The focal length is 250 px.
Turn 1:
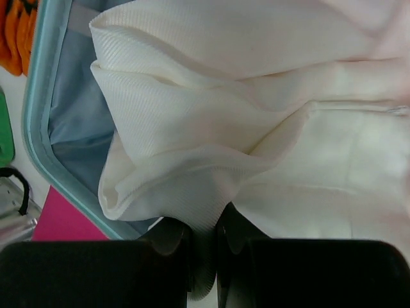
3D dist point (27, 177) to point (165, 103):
48 centimetres.
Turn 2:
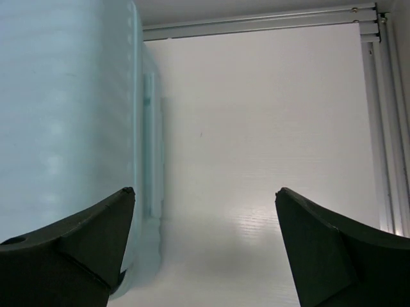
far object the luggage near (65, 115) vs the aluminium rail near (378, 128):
The aluminium rail.
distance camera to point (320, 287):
9 centimetres.
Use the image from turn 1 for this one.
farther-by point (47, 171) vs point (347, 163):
6 centimetres.
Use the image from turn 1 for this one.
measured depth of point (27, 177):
47 centimetres.
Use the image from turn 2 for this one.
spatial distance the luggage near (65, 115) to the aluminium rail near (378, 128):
43 centimetres.
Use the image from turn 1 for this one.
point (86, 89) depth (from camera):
27 centimetres.
